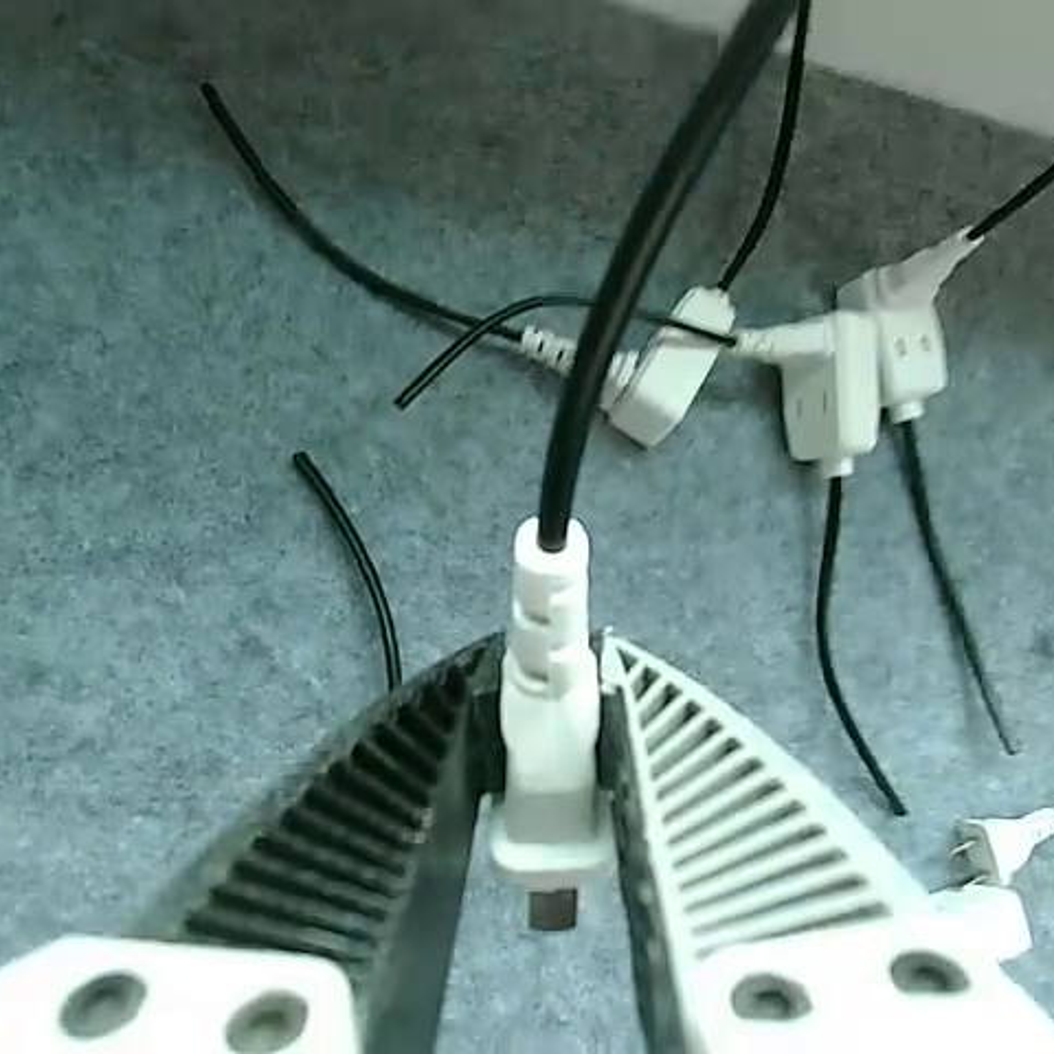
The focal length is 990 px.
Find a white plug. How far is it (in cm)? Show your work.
Location: (550, 835)
Edges: (501, 714), (598, 714)
Size in the image = 598 - 501 = 97 px
Actual size ≈ 1.2 cm
Depth = focal length · actual size / size in the image = 990 · 1.2 / 97 = 12.2 cm
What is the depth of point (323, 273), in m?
0.322
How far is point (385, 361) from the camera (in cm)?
32.3
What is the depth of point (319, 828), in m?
0.094
